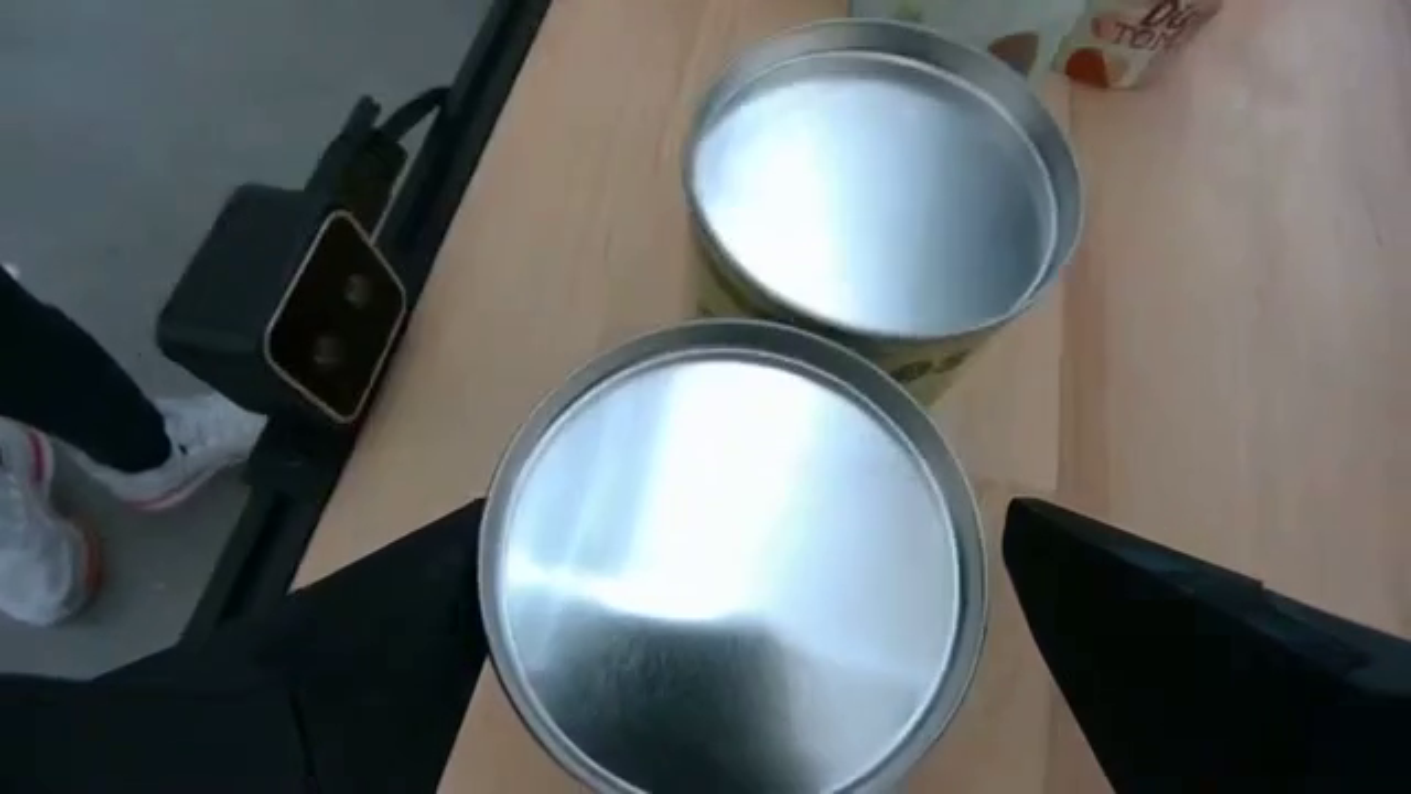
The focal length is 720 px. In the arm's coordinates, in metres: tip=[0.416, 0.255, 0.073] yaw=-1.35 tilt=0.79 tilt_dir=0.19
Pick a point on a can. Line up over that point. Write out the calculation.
Can: at (733, 552)
Where the gripper would land: (770, 524)
Error right in the picture ≈ -0.007 m
Error up in the picture ≈ -0.009 m
Picture right, in the arm's axes = (cos(yaw), sin(yaw)) = (cos(-1.35), sin(-1.35)) = (0.219, -0.976)
Picture up, in the arm's axes = (-sin(yaw), cos(yaw)) = (0.976, 0.219)
Move = error right × picture right + error up × picture up = -0.007 × (0.219, -0.976) + (-0.009) × (0.976, 0.219) = (-0.010, 0.005) m
Goal = tip + move = (0.416, 0.255) + (-0.010, 0.005) = (0.406, 0.260) m
Distance to move = √((-0.010)² + 0.005²) = 0.011 m
Lined up before the move (within 0.02 m)? 0.011 < 0.02, so yes
